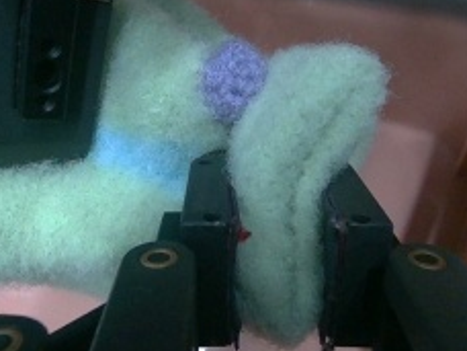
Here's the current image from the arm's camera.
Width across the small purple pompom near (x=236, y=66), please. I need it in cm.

~1.6 centimeters

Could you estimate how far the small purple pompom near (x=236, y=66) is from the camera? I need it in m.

~0.096 meters

